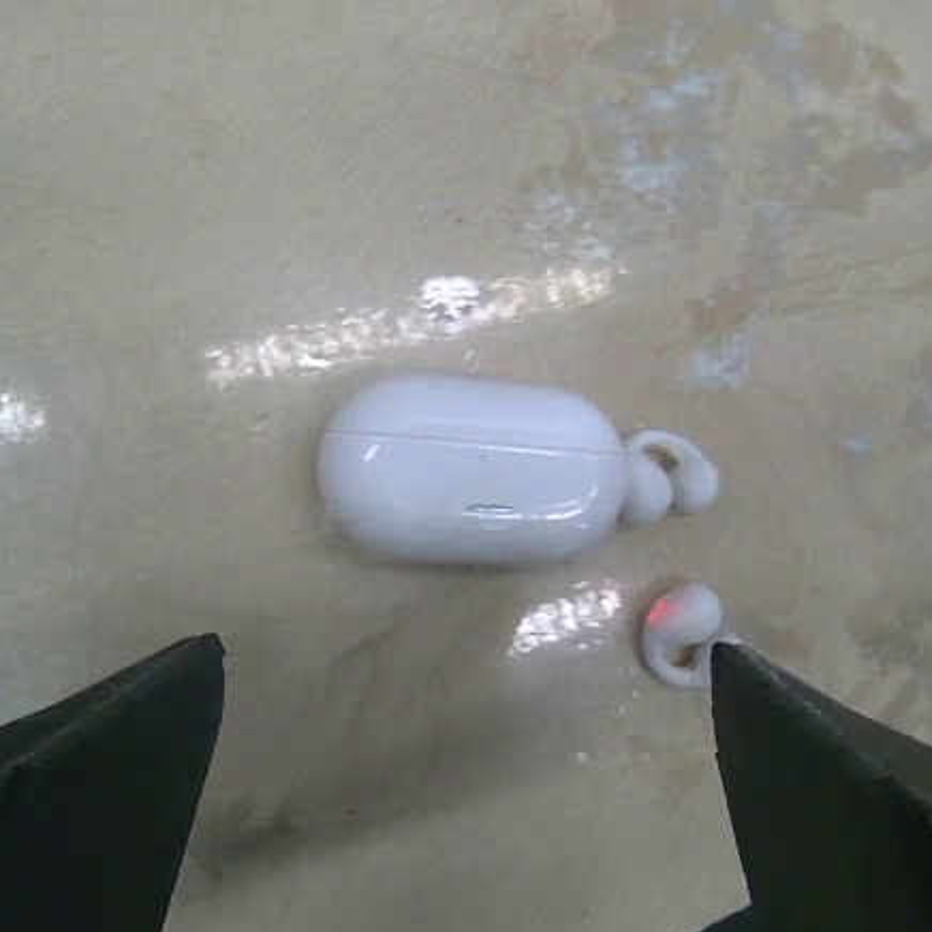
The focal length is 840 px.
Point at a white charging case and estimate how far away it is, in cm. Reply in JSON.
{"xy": [445, 469], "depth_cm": 16.7}
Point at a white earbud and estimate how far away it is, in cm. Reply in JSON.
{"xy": [682, 620], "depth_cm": 19.8}
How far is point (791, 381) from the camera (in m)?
0.220
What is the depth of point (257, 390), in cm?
17.9
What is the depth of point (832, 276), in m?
0.224
